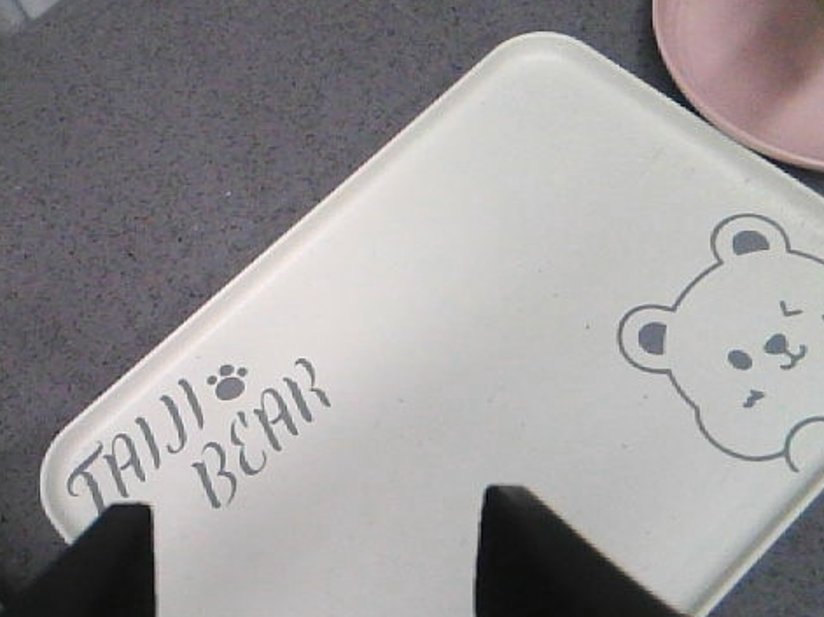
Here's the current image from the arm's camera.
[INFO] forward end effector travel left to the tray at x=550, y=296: 30.5 centimeters.
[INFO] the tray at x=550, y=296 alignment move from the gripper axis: 12.4 centimeters to the right, 6.9 centimeters down.
